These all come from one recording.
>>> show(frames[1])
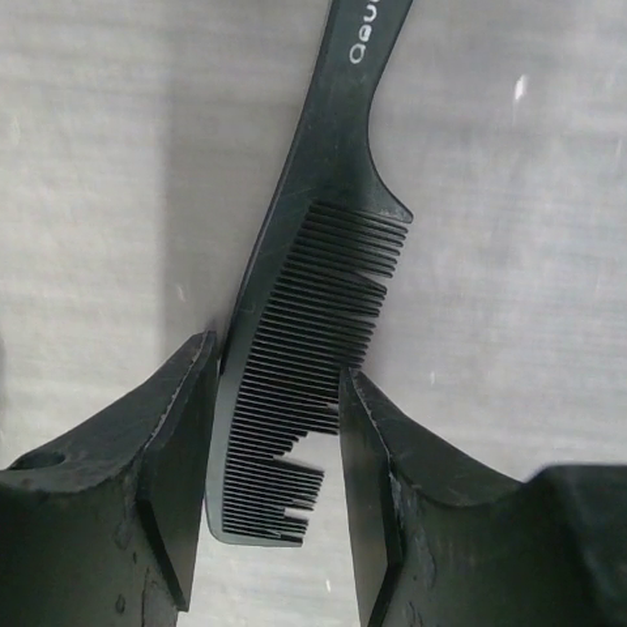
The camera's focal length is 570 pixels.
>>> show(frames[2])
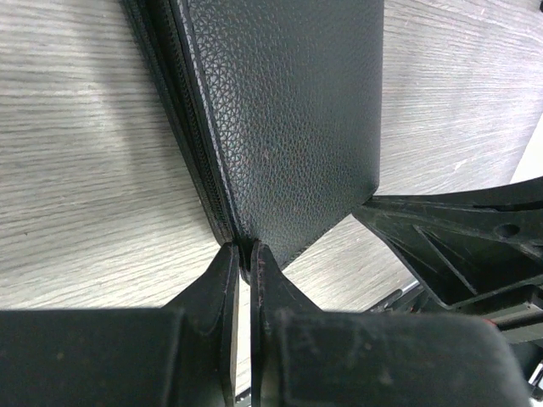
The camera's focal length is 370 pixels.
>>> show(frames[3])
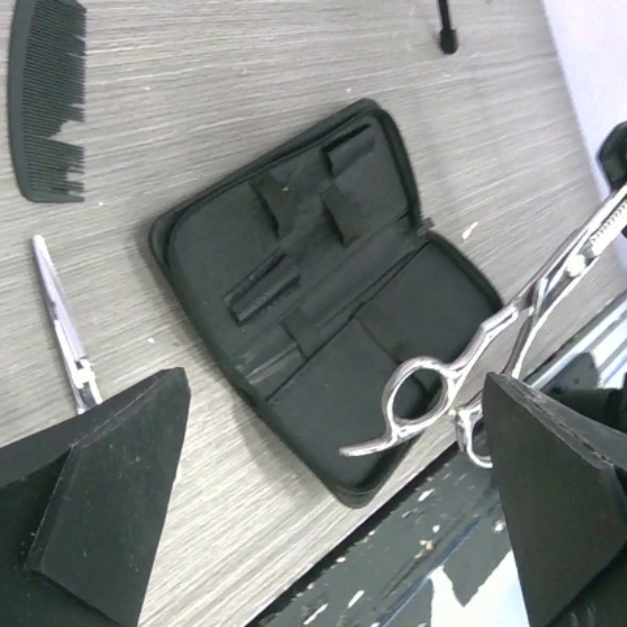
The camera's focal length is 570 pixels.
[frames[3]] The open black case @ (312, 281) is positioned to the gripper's left.
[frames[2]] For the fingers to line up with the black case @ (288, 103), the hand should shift 0.8 in right.
